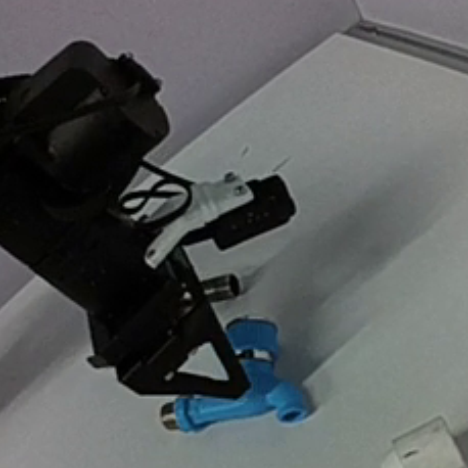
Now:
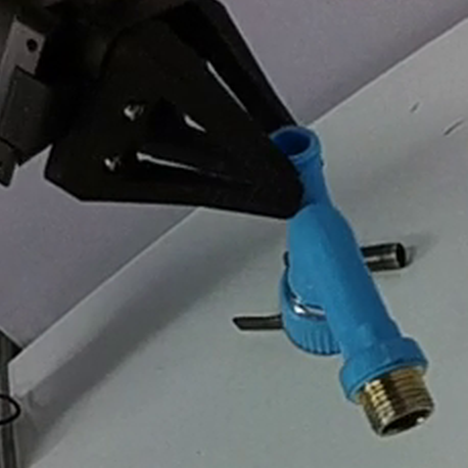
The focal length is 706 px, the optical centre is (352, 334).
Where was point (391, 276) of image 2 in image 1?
[227, 305]
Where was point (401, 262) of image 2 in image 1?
[235, 292]
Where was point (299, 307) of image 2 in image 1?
moved
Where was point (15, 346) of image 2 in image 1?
out of view
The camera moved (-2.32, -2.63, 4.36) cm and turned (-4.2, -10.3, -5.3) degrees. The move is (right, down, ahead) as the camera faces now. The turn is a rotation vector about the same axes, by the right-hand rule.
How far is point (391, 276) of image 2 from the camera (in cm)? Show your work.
Match in image 1: (227, 305)
Lens distortion: small
Corrected for the turn = (227, 305) rotated by (4.2, 10.3, 5.3) degrees = (360, 248)
Disparity in x = 360 − 391 = -31 px
Pixels from centre = 360 − 352 = 8 px
Depth = (focal length × move right − pixels from centre × move ahead) / disparity = (706 × (-2.32) − 8 × 4.36) / (-31) = (-1637.92 − 34.88) / (-31) = -1672.8 / (-31) = 54.0 cm
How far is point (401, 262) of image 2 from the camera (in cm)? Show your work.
Match in image 1: (235, 292)
Lens distortion: small
Corrected for the turn = (235, 292) rotated by (4.2, 10.3, 5.3) degrees = (369, 236)
Disparity in x = 369 − 401 = -32 px
Pixels from centre = 369 − 352 = 17 px
Depth = (focal length × move right − pixels from centre × move ahead) / disparity = (706 × (-2.32) − 17 × 4.36) / (-32) = (-1637.92 − 74.12) / (-32) = -1712.04 / (-32) = 53.5 cm
